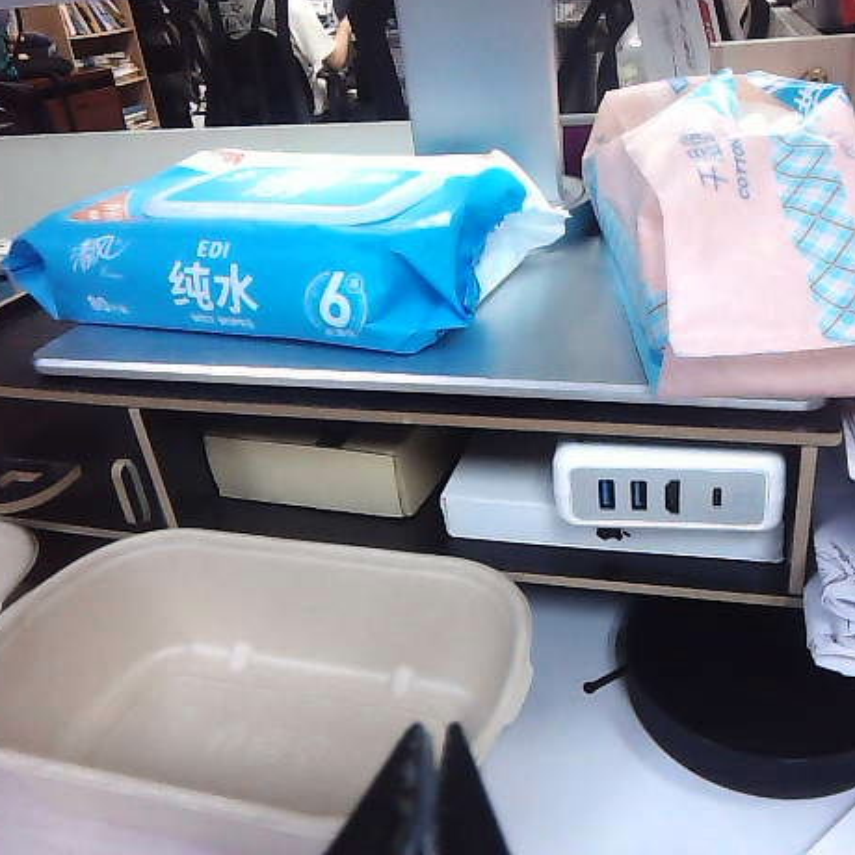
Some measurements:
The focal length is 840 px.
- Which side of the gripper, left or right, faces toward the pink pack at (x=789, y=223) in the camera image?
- Right.
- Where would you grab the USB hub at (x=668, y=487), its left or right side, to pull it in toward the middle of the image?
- Left.
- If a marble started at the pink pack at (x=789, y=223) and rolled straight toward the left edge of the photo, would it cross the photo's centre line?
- Yes.
